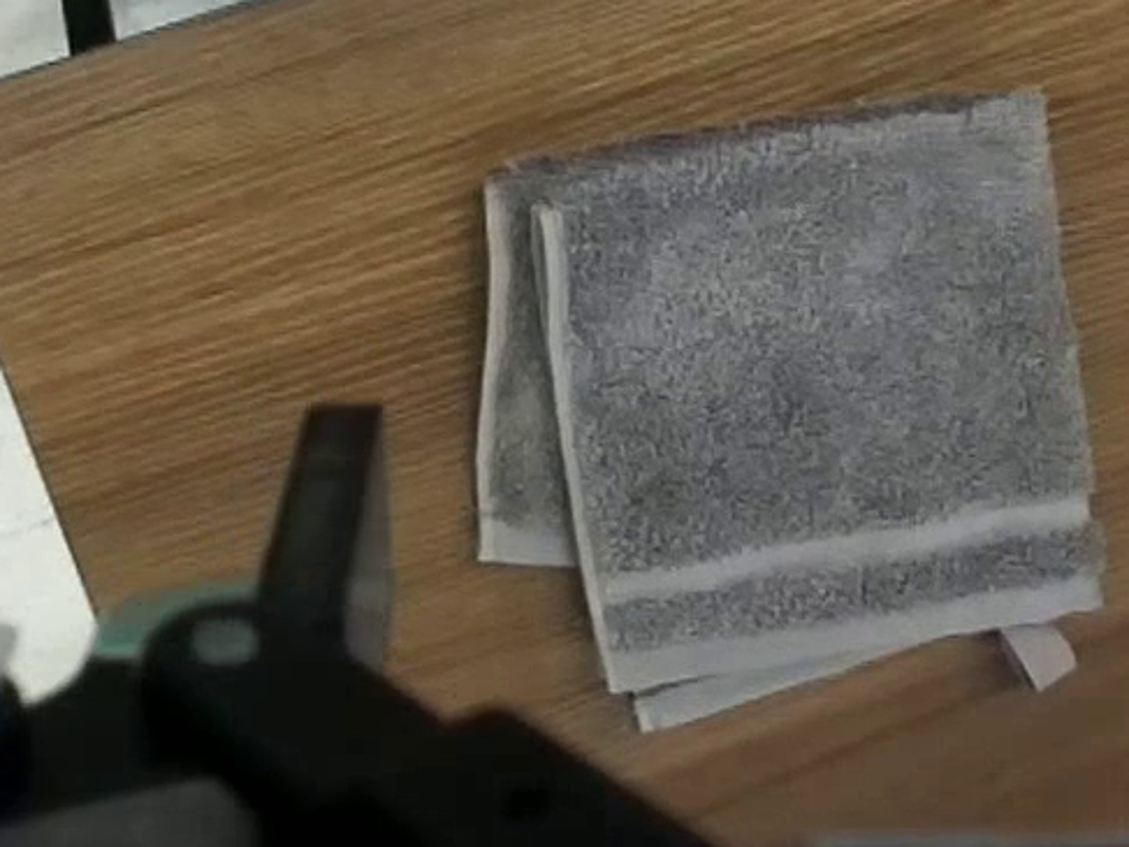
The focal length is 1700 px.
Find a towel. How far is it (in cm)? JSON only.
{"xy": [812, 391], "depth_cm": 56.4}
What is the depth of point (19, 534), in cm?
123.0
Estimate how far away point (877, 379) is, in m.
0.57
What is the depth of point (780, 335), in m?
0.56
